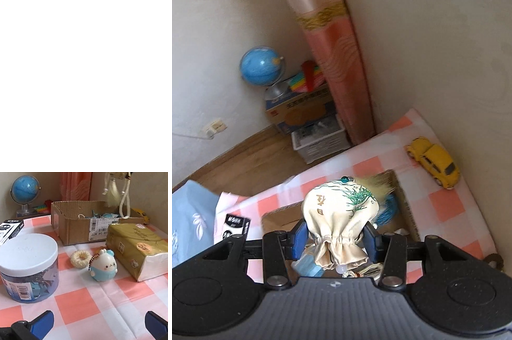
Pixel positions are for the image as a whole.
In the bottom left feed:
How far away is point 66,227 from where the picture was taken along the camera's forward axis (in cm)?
33.4

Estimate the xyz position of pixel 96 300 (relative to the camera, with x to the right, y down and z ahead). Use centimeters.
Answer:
(1.9, 7.0, 23.6)

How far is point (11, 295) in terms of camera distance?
0.738ft

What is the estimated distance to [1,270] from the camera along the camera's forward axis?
0.635 feet

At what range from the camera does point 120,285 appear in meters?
0.267

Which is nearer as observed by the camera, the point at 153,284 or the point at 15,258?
the point at 15,258

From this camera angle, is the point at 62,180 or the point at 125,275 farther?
the point at 62,180

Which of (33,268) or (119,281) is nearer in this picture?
(33,268)

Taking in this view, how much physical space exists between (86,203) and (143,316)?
36.2 centimetres

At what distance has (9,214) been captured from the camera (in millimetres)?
1177

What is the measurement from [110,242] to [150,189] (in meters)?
0.347

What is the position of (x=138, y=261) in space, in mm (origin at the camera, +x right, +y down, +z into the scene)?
(95, 10, 265)

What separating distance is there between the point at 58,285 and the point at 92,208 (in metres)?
0.296

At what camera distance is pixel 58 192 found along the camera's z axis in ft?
4.154

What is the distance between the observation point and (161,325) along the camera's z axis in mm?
92

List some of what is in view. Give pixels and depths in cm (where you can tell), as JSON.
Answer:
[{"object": "black-and-white carton", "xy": [2, 235], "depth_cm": 36.3}, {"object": "checked tablecloth", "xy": [80, 302], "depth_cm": 23.1}, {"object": "globe", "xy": [26, 190], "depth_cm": 96.2}, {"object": "blue-and-white plush toy", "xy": [104, 268], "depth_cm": 25.1}, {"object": "white lid", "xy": [27, 267], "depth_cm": 19.2}, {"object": "cream ring scrunchie", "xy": [80, 258]}]

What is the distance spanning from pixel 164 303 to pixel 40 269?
0.683 feet

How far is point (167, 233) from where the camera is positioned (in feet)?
1.604
